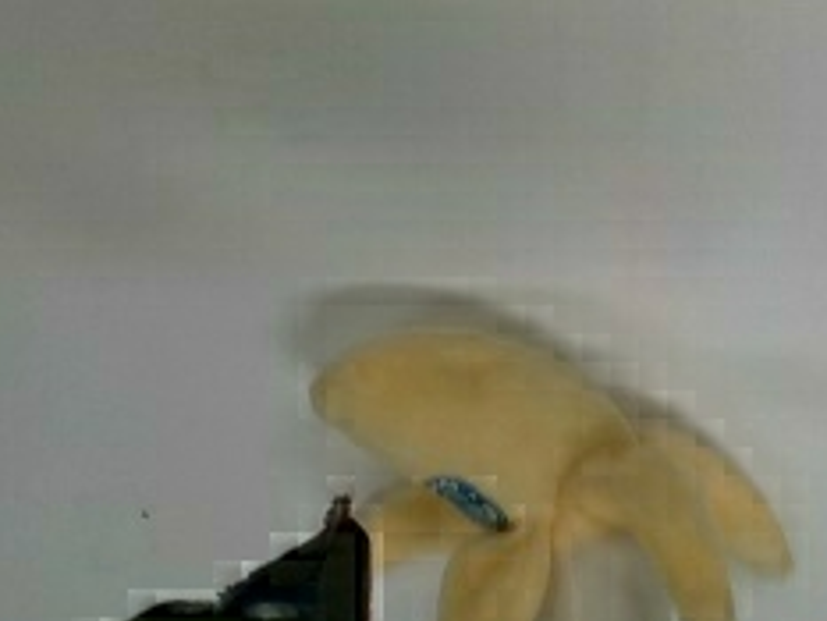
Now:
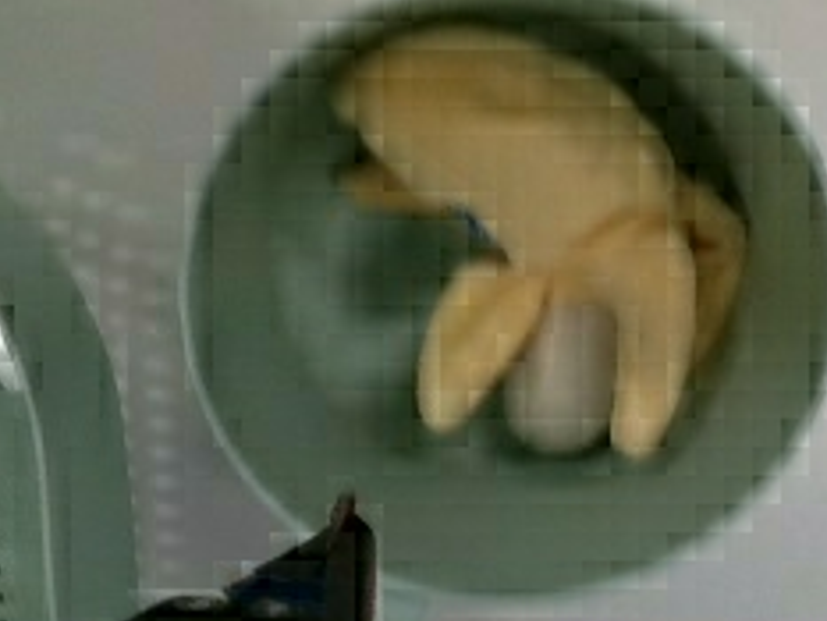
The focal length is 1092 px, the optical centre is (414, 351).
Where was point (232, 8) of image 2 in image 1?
out of view
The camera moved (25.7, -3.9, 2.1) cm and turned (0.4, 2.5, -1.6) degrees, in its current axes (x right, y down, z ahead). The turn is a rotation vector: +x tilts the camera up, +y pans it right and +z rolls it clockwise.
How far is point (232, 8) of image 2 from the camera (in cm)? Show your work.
In image 1: out of view, so can't triangulate
Depth by eye ≈ 29.7 cm
